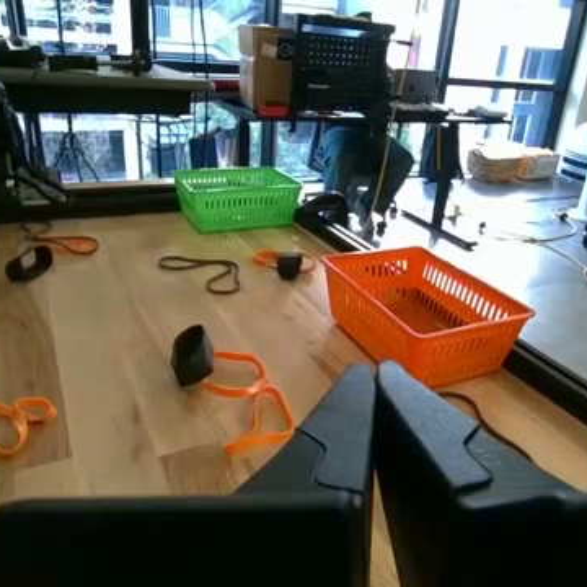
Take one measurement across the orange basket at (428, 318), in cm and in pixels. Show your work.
True span ≈ 16.7 cm
Edge pixels: (322, 259), (501, 361)
Apparent span = √((501 - 322)² + (361 - 259)²) = 206 px
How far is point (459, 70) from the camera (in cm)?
466.2
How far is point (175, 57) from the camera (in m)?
3.291
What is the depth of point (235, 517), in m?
0.033
